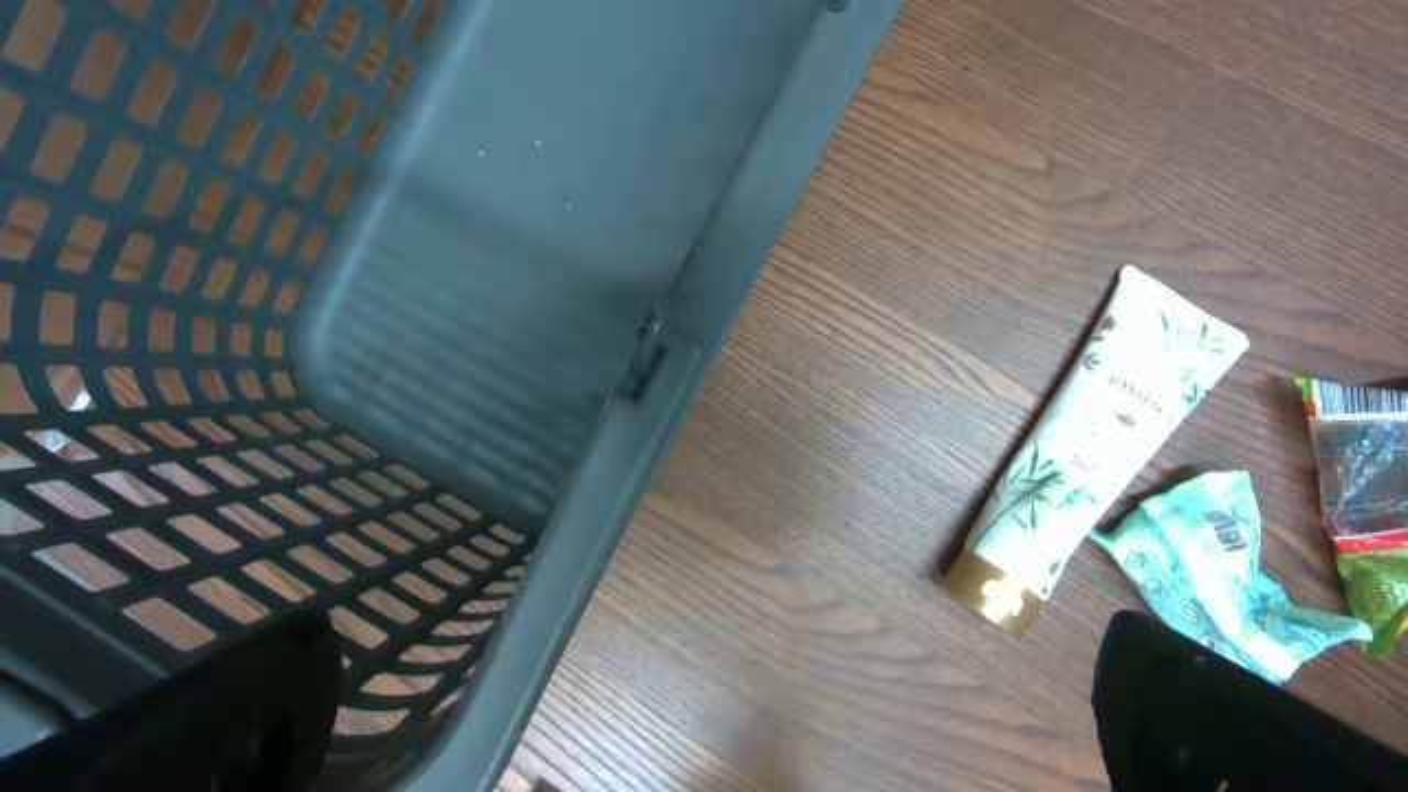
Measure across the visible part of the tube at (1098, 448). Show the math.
Actual size ≈ 21.3 cm
Edge pixels: (994, 621), (1188, 301)
Apparent size = sqrt((1188 - 994)^2 + (621 - 301)^2) = 374 px
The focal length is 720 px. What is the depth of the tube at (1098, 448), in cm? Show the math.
Depth = focal length * actual size / apparent size = 720 * 21.3 / 374 = 41.0 cm
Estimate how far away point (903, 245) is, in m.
0.427
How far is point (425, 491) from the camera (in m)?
0.423
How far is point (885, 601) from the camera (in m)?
0.422
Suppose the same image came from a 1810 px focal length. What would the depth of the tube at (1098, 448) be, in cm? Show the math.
Depth = focal length * actual size / apparent size = 1810 * 21.3 / 374 = 103.1 cm
